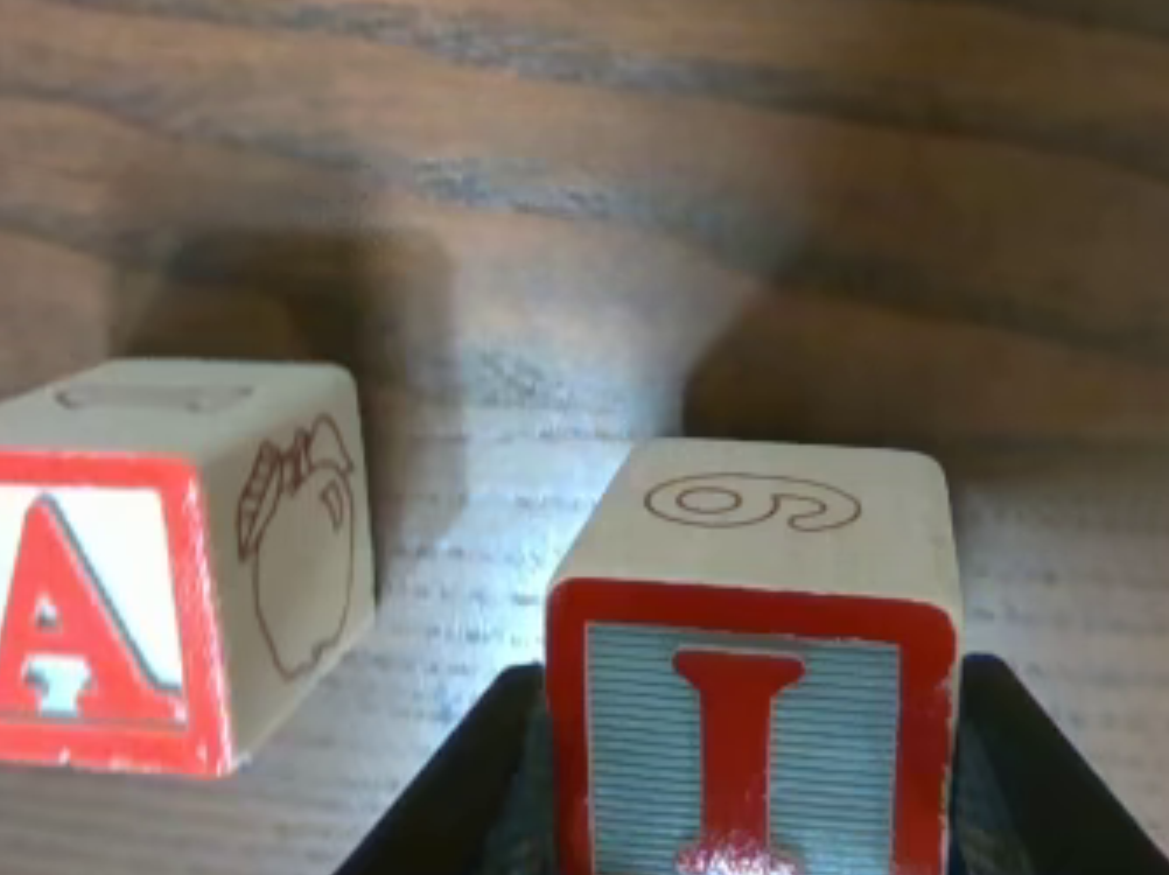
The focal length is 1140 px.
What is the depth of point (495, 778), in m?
0.076
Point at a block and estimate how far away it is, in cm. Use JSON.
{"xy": [131, 512], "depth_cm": 9.5}
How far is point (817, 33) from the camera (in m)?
0.108
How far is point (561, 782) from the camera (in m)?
0.085
